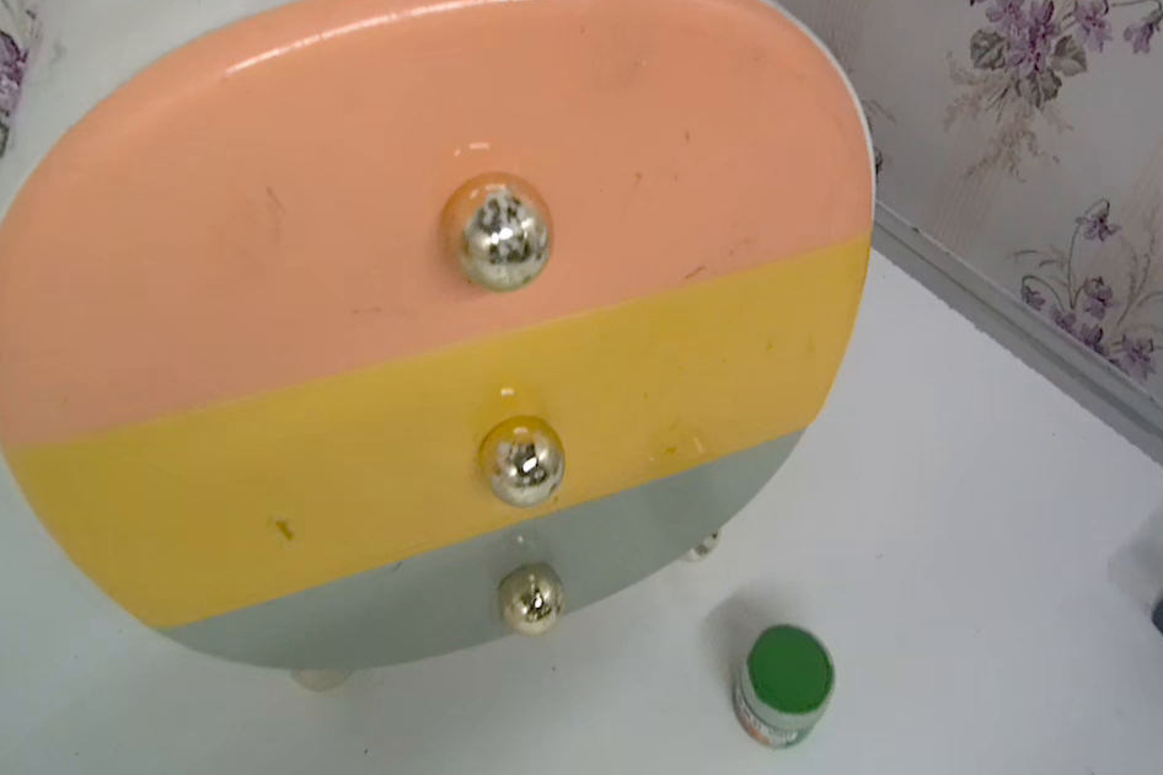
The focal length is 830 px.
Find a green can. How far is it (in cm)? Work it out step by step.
Pixel: (786, 677)
Opposite edges: (754, 739), (810, 635)
Size in pixels = √((810 − 754)² + (739 − 635)²) = 118 px
Physical size ≈ 4.2 cm
Distance from the camera = focal length × physical size / size in pixels = 830 × 4.2 / 118 = 29.5 cm
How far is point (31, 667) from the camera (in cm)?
32.1
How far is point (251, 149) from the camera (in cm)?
13.2
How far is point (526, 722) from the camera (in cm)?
32.0
